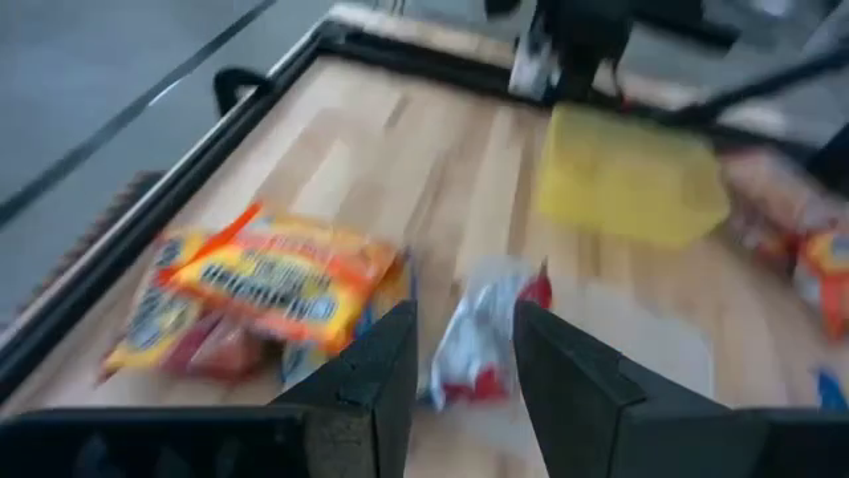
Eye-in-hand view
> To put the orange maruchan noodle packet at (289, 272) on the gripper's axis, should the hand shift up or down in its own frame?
down
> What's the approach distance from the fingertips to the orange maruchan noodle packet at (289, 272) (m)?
0.179 m
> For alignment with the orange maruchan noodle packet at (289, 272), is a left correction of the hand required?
yep
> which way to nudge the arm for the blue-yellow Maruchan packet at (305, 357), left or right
left
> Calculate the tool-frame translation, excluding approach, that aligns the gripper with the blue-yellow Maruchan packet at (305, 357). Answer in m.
left 0.098 m / down 0.126 m
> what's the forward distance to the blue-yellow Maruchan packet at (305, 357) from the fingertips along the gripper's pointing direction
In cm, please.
16.3 cm
